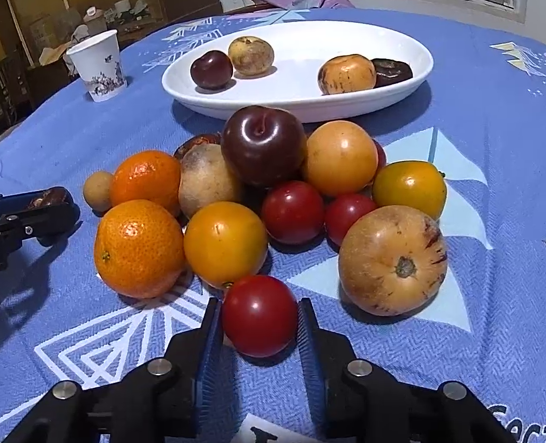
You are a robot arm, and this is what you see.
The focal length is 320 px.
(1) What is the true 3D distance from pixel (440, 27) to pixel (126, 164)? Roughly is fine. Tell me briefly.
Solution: ~53 cm
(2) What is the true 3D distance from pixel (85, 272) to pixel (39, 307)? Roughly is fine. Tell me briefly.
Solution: ~4 cm
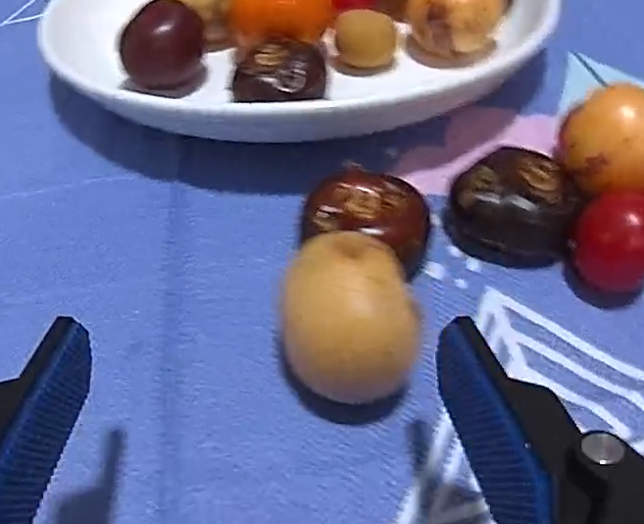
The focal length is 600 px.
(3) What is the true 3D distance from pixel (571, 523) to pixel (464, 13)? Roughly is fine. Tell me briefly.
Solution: ~21 cm
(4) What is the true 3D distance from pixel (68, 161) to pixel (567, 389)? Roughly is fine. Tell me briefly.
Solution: ~21 cm
